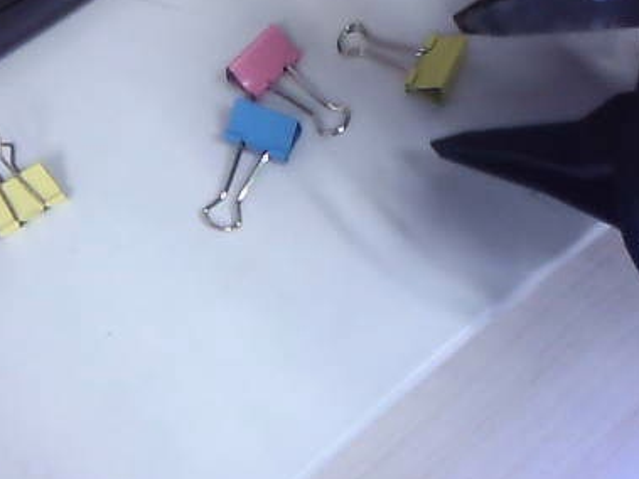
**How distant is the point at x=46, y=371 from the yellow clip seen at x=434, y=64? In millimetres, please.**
About 177 mm.

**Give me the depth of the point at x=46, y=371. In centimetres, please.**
About 26 cm.

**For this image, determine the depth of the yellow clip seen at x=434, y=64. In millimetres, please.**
About 290 mm.

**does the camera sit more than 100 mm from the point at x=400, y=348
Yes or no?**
Yes.

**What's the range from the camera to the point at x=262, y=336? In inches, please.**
About 10 in.

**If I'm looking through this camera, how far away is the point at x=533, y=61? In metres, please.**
About 0.30 m.

